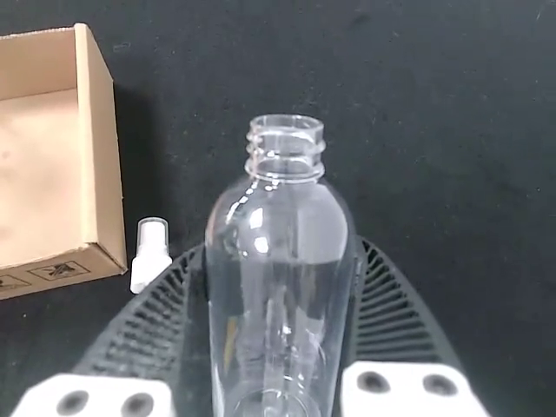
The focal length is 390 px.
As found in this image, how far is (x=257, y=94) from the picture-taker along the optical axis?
29.6 cm

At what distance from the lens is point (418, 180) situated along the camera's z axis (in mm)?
264

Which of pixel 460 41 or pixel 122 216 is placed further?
pixel 460 41

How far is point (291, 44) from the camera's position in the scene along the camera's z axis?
31.7cm

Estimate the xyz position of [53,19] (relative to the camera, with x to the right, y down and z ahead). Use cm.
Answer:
(-18.4, -15.4, 33.1)

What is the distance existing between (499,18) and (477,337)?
0.869 ft

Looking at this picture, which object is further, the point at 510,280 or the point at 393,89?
the point at 393,89

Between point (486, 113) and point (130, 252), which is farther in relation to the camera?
point (486, 113)

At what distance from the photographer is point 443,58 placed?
0.310 meters

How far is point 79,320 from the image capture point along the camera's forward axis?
22.7 cm

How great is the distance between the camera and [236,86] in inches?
11.75

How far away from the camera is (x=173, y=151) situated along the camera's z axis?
274 millimetres

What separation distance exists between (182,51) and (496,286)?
0.906 feet

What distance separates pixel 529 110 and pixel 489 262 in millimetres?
127

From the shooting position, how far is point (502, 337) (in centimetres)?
22.0

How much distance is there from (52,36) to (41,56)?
0.057ft

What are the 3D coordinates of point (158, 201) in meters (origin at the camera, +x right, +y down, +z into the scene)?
(-0.075, -0.001, 0.258)
